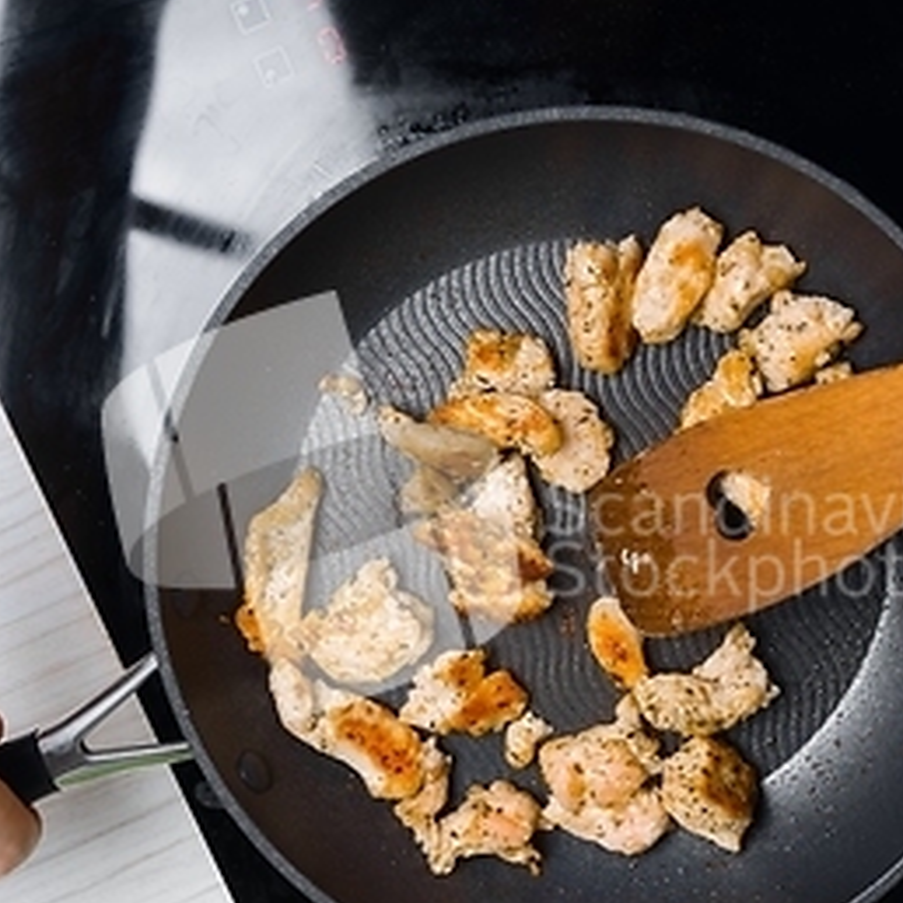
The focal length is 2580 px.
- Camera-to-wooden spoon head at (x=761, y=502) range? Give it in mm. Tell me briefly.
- Roughly 787 mm from the viewpoint.
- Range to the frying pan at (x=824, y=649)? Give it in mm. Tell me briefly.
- 832 mm, roughly.
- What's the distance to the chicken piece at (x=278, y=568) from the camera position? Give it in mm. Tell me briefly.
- The camera is 817 mm from the chicken piece at (x=278, y=568).
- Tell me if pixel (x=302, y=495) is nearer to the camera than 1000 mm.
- Yep
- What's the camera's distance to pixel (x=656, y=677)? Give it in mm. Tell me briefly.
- 825 mm, roughly.
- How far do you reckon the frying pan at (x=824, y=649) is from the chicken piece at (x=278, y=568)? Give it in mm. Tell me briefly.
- Somewhere around 177 mm.
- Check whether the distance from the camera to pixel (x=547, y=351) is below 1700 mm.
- Yep
